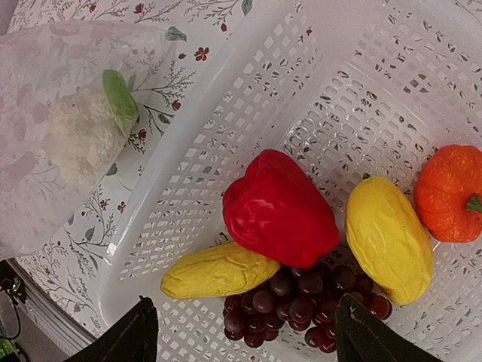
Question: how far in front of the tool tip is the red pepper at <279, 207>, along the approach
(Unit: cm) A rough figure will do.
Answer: Approximately 8 centimetres

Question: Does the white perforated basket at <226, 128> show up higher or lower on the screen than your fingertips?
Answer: Higher

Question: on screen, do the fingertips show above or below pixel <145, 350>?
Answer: Above

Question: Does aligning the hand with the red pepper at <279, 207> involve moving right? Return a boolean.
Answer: True

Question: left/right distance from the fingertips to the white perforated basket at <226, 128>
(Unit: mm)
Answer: Left by 11 millimetres

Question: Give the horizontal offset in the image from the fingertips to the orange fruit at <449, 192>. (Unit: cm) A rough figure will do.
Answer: Right by 15 centimetres

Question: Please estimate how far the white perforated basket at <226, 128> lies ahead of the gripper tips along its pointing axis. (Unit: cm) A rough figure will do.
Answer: Approximately 10 centimetres

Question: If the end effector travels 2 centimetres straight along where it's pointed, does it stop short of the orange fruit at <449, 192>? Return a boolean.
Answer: True

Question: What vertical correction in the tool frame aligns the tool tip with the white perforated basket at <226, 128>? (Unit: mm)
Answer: Up by 47 millimetres

